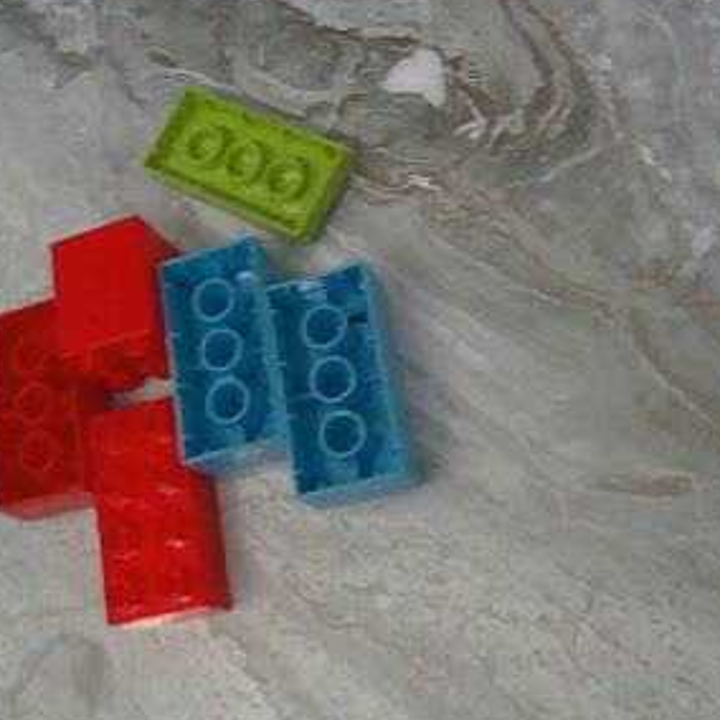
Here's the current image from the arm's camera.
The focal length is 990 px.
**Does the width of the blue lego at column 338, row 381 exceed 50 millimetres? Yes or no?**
no

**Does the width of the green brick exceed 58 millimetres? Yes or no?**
no

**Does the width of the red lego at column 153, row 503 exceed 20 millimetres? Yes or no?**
yes

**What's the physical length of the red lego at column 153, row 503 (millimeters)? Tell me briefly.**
It measures roughly 63 millimetres.

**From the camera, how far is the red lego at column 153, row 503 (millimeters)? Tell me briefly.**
About 288 millimetres from the camera.

